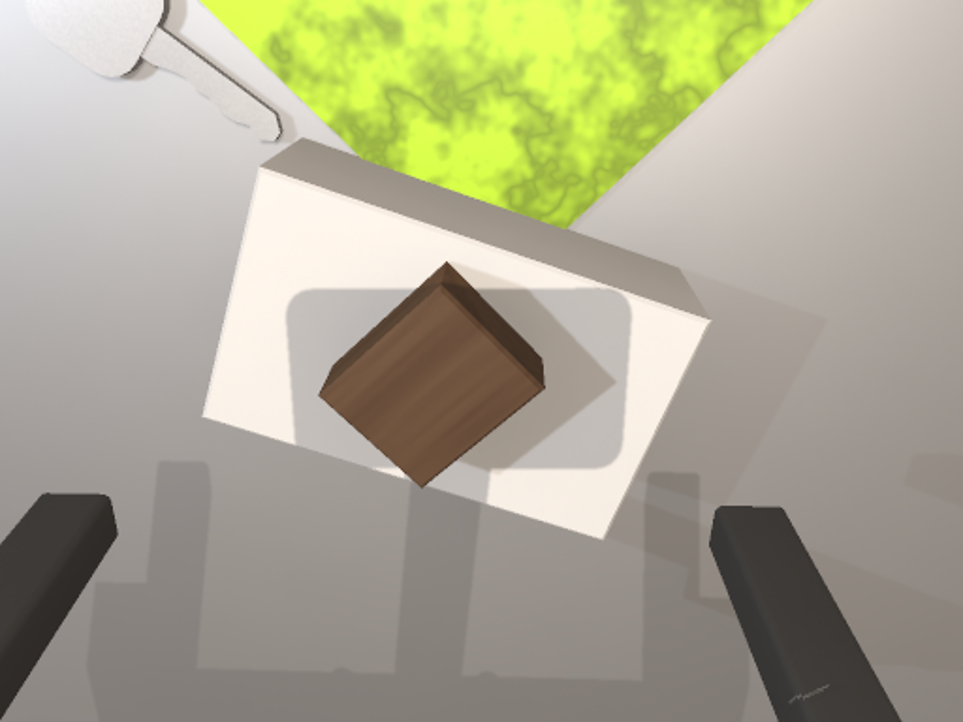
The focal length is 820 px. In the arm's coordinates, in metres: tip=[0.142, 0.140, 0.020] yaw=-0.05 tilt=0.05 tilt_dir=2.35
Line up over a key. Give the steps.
Key: at (140, 38)
Spot straight below the gripper: (421, 482)
Error right in the image ≈ -0.065 m
Error up in the image ≈ 0.078 m
Image right, in the arm's axes = (cos(yaw), sin(yaw)) = (cos(-0.05), sin(-0.05)) = (0.999, -0.050)
Image up, in the arm's axes = (-sin(yaw), cos(yaw)) = (0.050, 0.999)
Move = error right × image right + error up × image up = -0.065 × (0.999, -0.050) + 0.078 × (0.050, 0.999) = (-0.061, 0.081) m
Target = tip + move = (0.142, 0.140) + (-0.061, 0.081) = (0.081, 0.221) m
Length of the move = √((-0.061)² + 0.081²) = 0.101 m
Already lined up (within 0.02 m)? 0.101 ≥ 0.02, so no
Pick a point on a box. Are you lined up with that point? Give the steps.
Box: at (536, 275)
Spot straight below the gripper: (421, 482)
Error right in the image ≈ 0.021 m
Error up in the image ≈ 0.038 m
Image right, in the arm's axes = (cos(yaw), sin(yaw)) = (cos(-0.05), sin(-0.05)) = (0.999, -0.050)
Image up, in the arm's axes = (-sin(yaw), cos(yaw)) = (0.050, 0.999)
Move = error right × image right + error up × image up = 0.021 × (0.999, -0.050) + 0.038 × (0.050, 0.999) = (0.023, 0.037) m
Target = tip + move = (0.142, 0.140) + (0.023, 0.037) = (0.165, 0.177) m
Length of the move = √(0.023² + 0.037²) = 0.044 m
Lined up (within 0.02 m)? 0.044 ≥ 0.02, so no
